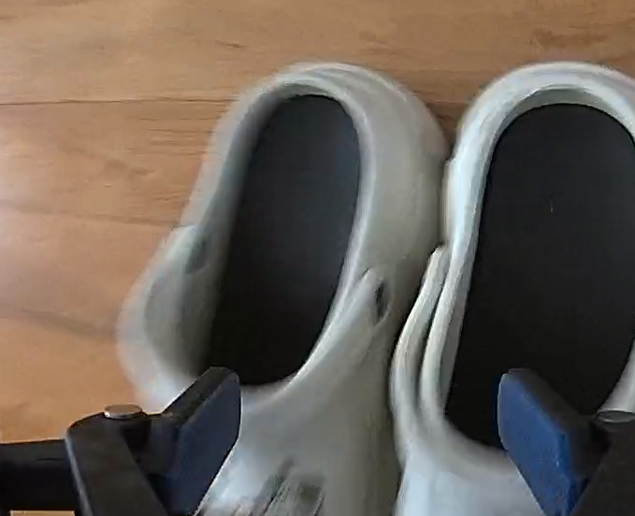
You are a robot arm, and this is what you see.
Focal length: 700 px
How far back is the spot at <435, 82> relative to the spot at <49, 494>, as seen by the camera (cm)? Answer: 19.3 centimeters
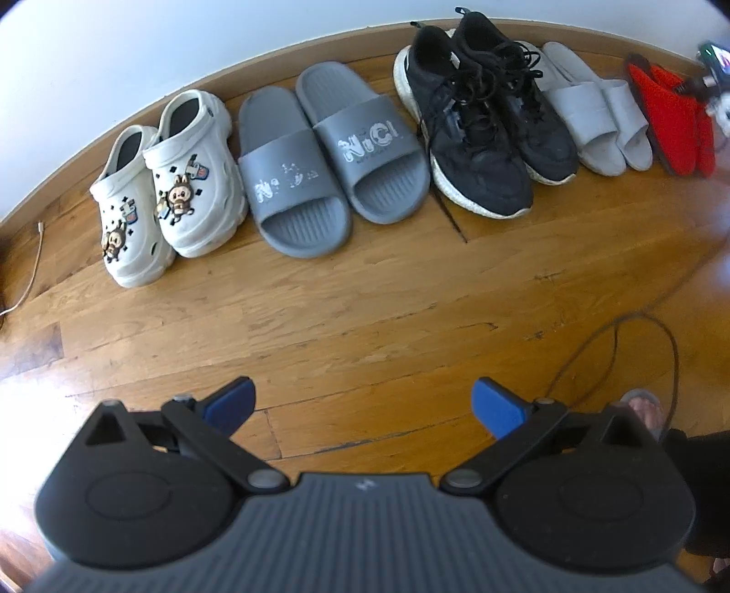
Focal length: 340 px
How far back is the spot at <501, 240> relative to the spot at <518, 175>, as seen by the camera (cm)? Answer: 5.2 centimeters
